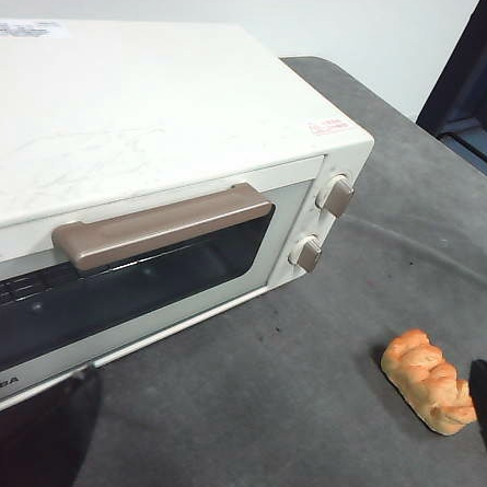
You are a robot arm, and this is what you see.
How far does the handle located at (x=93, y=245) sit from the gripper fingertips? Roughly is fine.

The handle located at (x=93, y=245) sits 17 centimetres from the gripper's fingertips.

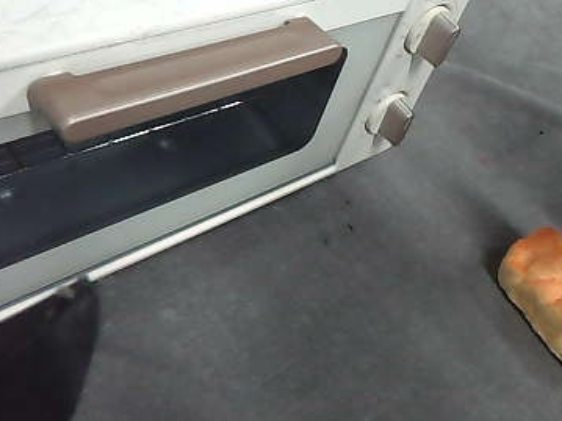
How far does the handle located at (x=86, y=107) sit from the gripper fingertips? Roughly is fine.

The handle located at (x=86, y=107) sits 17 centimetres from the gripper's fingertips.

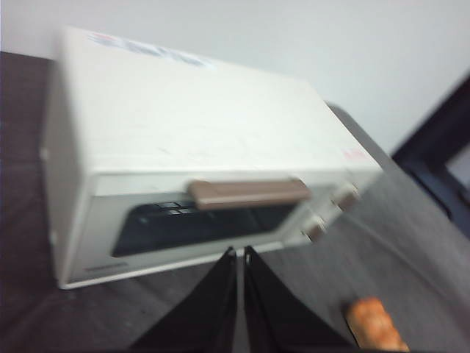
How far does the handle located at (x=209, y=195) sit from the gripper fingertips? Roughly is fine.

The handle located at (x=209, y=195) sits 16 centimetres from the gripper's fingertips.

